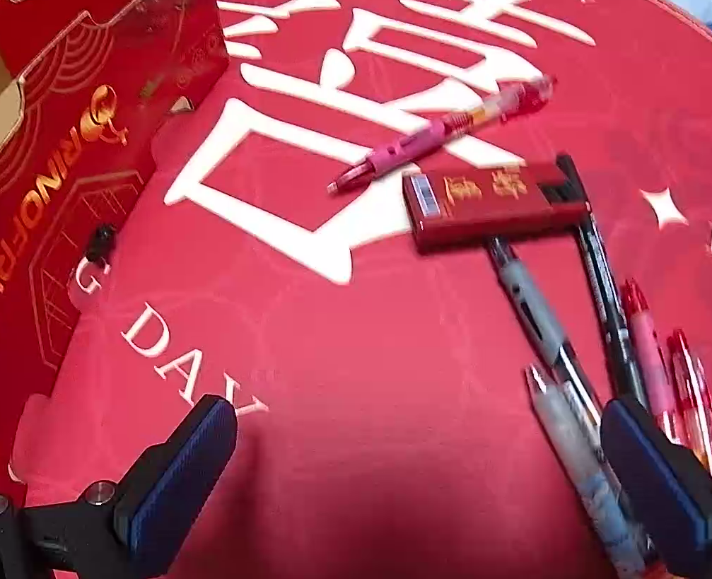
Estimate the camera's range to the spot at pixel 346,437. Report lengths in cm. 13.4
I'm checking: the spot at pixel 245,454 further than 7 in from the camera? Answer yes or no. No
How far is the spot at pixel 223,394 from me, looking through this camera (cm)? 14.2
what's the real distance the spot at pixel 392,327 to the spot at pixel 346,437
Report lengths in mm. 41
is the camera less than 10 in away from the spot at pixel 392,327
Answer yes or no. Yes
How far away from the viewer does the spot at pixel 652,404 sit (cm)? 12.0
